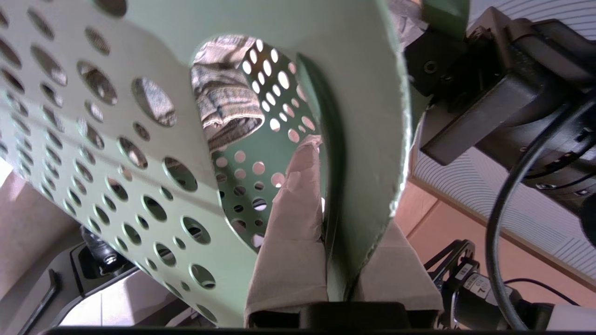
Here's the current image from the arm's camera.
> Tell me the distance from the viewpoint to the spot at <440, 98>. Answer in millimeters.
It's about 175 mm away.
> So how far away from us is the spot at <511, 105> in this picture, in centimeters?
The spot at <511, 105> sits about 14.0 cm away.
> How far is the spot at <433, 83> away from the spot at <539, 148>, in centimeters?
Looks like 6.6 cm.
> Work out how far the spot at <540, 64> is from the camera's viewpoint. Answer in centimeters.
Looks like 15.2 cm.
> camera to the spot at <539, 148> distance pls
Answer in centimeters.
The spot at <539, 148> sits about 16.1 cm away.
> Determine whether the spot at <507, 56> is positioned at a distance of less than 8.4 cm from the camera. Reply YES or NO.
NO.
